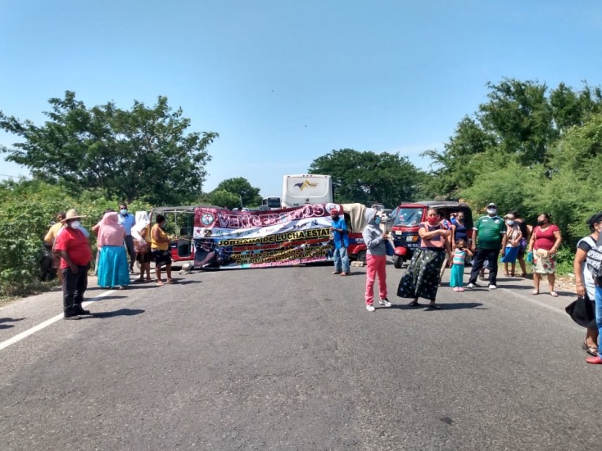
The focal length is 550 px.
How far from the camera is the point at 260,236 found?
16.5 metres

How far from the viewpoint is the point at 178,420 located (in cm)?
449

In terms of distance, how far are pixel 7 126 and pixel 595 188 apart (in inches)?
1208

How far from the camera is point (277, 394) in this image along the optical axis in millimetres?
5027

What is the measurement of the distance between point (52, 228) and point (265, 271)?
236 inches

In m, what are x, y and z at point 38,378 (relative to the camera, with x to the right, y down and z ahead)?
(-2.67, 1.56, 5.67)

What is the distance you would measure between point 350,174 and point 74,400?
71.9 m

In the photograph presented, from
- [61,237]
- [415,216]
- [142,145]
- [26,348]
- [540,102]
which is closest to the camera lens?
[26,348]

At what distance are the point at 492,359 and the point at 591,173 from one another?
1330 centimetres

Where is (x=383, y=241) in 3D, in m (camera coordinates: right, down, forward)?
(1.38, 0.27, 9.19)

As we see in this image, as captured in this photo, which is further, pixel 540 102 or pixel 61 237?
pixel 540 102

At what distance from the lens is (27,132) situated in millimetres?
32418

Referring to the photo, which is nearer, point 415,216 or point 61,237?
point 61,237

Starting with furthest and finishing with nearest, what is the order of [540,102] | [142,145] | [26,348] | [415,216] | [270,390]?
[142,145] > [540,102] > [415,216] > [26,348] > [270,390]

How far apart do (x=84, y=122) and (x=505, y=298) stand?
1143 inches

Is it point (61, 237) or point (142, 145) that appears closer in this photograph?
point (61, 237)

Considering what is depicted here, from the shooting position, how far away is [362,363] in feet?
19.3

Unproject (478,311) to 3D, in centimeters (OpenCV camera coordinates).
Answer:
(289, 140, 893)

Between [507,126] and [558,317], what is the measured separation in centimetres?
2249

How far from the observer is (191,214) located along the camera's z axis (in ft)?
71.2

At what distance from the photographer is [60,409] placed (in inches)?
189

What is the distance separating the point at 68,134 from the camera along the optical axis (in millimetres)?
32688

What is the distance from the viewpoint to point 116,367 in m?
5.97
